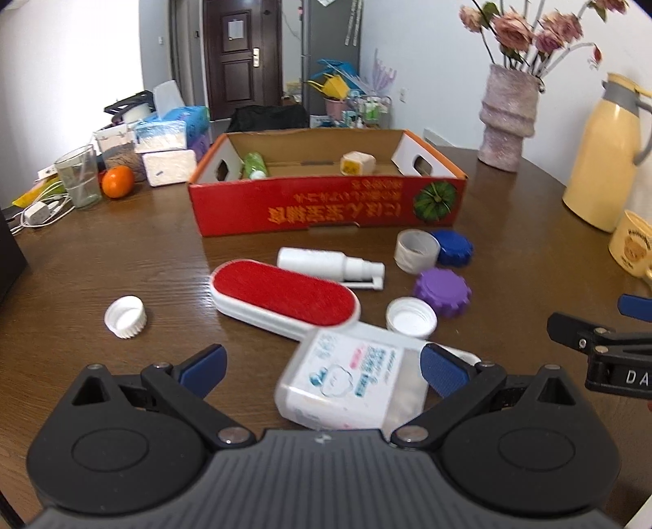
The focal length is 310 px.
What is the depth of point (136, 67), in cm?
178.1
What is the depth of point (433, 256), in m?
0.290
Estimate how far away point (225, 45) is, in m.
3.389
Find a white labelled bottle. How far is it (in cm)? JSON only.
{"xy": [346, 387], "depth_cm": 16.1}
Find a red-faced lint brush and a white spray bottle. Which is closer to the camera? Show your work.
Red-faced lint brush: pixel (285, 297), depth ≈ 23.3 cm
White spray bottle: pixel (330, 265), depth ≈ 27.2 cm
Comparison: 23.3 < 27.2
Answer: red-faced lint brush
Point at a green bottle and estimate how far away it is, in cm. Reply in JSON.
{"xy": [255, 165], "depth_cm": 45.2}
